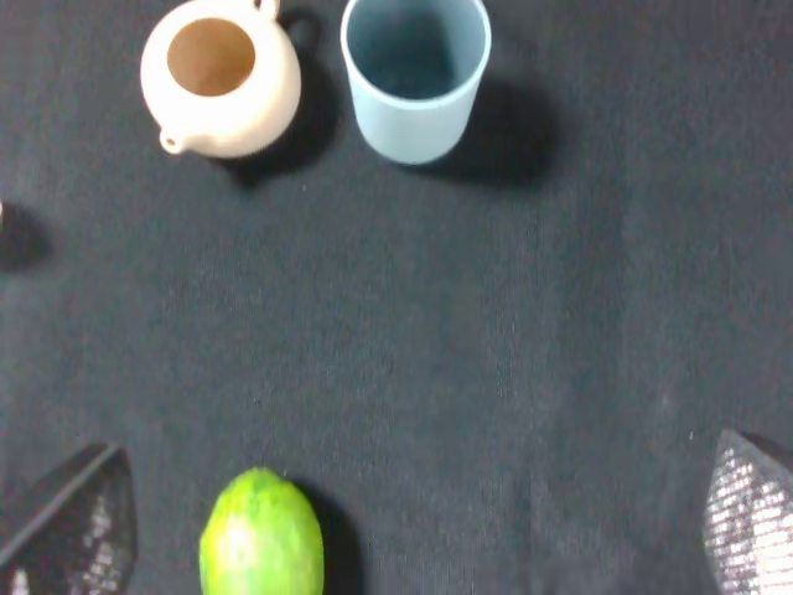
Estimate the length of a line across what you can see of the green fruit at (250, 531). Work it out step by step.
Actual size ~ 5.9 cm
Endpoints: (203, 531), (321, 531)
Apparent size = 321 - 203 = 118 px
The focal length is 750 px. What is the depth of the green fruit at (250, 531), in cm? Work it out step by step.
Depth = focal length * actual size / apparent size = 750 * 5.9 / 118 = 37.5 cm
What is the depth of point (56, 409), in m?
0.436
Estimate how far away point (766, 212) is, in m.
0.461
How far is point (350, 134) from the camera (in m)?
0.466
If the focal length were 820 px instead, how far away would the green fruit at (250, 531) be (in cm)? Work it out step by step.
Depth = focal length * actual size / apparent size = 820 * 5.9 / 118 = 41.0 cm
